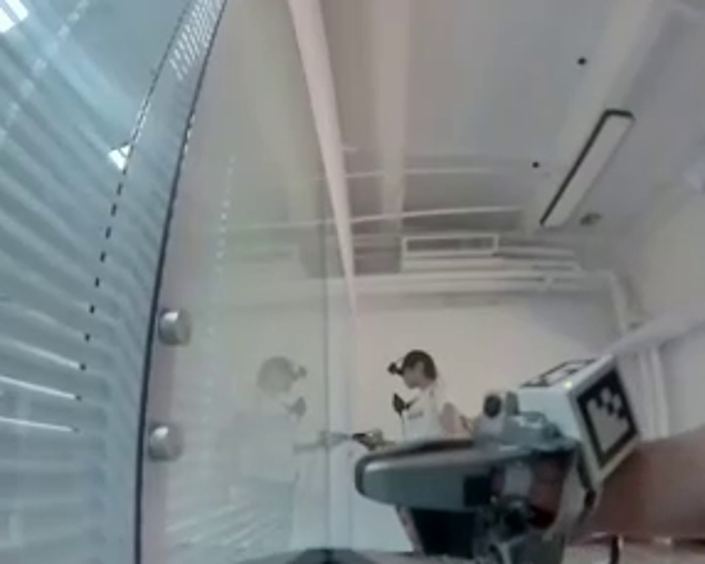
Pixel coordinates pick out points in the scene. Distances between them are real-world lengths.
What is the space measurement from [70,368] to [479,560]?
0.323 metres

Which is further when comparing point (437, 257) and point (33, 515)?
point (437, 257)

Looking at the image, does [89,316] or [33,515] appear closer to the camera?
[33,515]

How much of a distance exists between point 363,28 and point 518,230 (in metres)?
2.483

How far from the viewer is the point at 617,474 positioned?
8.76 inches

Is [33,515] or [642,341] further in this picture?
[642,341]

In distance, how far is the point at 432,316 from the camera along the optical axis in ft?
12.296

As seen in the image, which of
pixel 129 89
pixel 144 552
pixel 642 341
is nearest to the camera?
pixel 144 552

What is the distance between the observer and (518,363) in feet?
11.474

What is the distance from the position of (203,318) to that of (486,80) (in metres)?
2.903

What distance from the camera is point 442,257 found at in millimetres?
3724

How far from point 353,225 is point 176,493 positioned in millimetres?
3594

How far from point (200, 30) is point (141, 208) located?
36.5 cm

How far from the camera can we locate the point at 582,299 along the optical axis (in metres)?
3.776

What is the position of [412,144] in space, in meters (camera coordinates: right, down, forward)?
(0.502, -1.143, 3.115)

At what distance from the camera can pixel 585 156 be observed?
2341 millimetres

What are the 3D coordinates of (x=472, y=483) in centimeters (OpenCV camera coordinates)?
(7.1, 11.1, 18.8)

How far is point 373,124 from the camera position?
2.952m

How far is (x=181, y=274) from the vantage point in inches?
15.05

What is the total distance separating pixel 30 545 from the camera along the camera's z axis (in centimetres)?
14.0

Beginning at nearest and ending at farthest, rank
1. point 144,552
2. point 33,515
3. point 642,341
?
point 33,515 → point 144,552 → point 642,341

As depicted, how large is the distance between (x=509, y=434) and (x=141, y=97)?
1.506 ft

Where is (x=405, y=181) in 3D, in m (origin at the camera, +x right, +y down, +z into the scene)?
(0.482, -0.919, 3.446)
